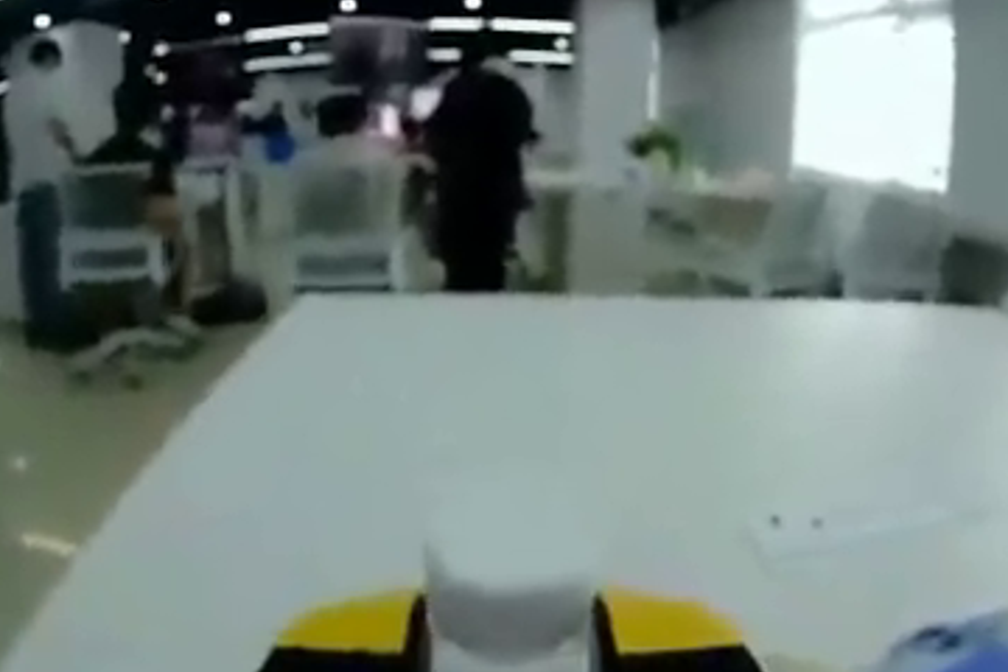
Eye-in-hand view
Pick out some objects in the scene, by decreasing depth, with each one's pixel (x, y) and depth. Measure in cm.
1. green potted plant: [659, 144], 313.0 cm
2. white office chair: [746, 244], 257.2 cm
3. white office chair: [348, 228], 228.5 cm
4. white office chair: [107, 239], 207.3 cm
5. white office chair: [894, 250], 205.6 cm
6. white power strip: [779, 536], 35.7 cm

